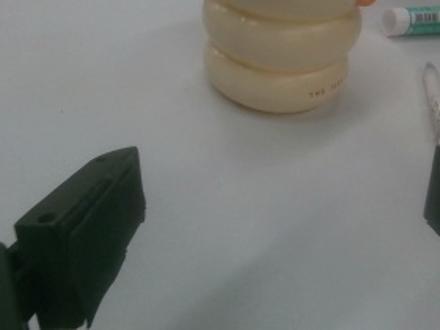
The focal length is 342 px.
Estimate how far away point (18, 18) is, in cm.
29.5
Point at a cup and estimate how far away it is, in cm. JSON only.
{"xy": [280, 33], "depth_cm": 18.6}
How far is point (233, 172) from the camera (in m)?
0.19
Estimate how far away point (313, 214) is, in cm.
17.7
